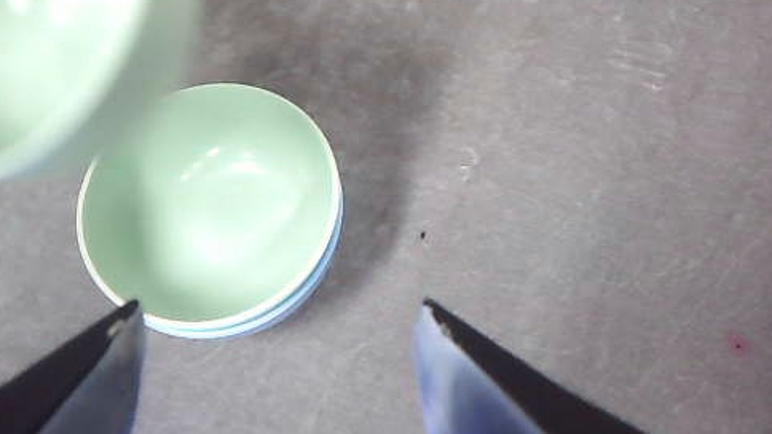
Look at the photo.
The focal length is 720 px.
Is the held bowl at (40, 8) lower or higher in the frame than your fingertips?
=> higher
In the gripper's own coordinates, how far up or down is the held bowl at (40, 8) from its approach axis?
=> up by 1.0 inches
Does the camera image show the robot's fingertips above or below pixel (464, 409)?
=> above
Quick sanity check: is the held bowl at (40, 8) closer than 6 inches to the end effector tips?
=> no
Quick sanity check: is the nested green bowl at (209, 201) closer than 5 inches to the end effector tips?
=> no
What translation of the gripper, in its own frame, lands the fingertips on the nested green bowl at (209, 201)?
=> left by 1.7 inches, down by 3.7 inches, forward by 10.9 inches
